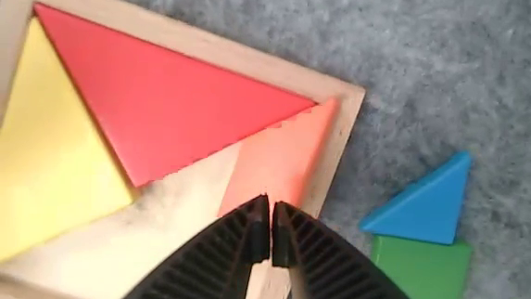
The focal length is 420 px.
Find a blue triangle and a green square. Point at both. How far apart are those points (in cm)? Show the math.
Blue triangle: pixel (422, 203), depth ≈ 15.1 cm
Green square: pixel (422, 277), depth ≈ 15.7 cm
Gap across the image ≈ 2.8 cm
Depth gap = 15.7 − 15.1 = 0.6 cm
Straight-line distance = √(gap across the image² + depth gap²) = √(2.8² + 0.6²) = 2.9 cm
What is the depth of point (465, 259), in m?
0.155
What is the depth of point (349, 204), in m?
0.159
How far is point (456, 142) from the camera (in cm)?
15.5
